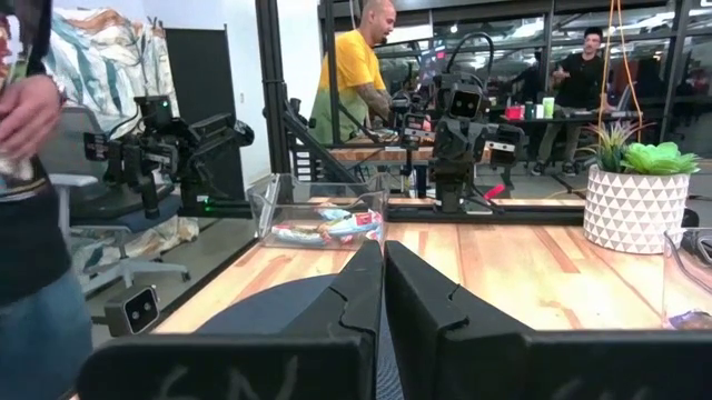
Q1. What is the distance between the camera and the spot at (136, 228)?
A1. 6.3 ft

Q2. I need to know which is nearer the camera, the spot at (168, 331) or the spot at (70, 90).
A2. the spot at (168, 331)

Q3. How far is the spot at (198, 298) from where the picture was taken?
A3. 1.6 ft

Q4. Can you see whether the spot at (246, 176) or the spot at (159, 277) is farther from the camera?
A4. the spot at (246, 176)

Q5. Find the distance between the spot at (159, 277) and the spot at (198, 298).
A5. 7.1 ft

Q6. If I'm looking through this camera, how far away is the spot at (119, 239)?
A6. 6.7 ft

